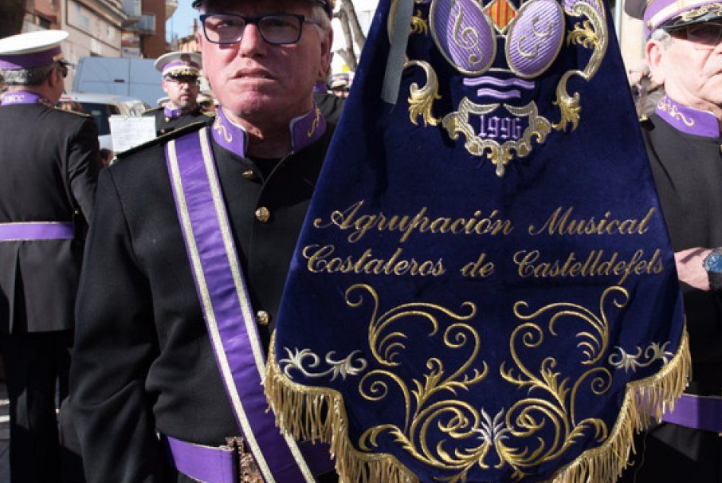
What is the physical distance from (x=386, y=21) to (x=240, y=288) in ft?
2.06

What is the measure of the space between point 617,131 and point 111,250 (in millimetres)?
1030

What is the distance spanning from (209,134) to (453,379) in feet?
2.60

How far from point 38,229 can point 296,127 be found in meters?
2.76

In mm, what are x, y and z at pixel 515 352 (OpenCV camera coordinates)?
(274, 197, 1449)

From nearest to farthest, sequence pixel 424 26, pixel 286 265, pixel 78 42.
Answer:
pixel 424 26
pixel 286 265
pixel 78 42

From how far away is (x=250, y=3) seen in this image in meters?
1.70

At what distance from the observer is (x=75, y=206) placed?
13.7ft

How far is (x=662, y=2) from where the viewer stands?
1.99 metres

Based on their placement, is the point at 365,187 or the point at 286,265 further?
the point at 286,265

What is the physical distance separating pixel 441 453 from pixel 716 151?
1.05 m

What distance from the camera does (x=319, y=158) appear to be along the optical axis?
1.80 metres

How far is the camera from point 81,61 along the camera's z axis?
2157 cm

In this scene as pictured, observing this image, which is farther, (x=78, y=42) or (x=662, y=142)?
(x=78, y=42)

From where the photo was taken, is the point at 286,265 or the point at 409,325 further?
the point at 286,265

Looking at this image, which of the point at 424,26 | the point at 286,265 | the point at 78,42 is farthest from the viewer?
the point at 78,42

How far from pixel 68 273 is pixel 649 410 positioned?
10.6 feet

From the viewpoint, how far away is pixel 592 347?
1474 mm

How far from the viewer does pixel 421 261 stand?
1405 millimetres

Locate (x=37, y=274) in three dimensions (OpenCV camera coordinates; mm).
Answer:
(-1498, 150, 4041)

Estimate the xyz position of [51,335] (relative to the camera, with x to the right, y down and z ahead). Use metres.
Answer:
(-1.45, 0.44, 4.11)

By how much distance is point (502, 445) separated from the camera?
4.78ft

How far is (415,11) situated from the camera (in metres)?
1.34
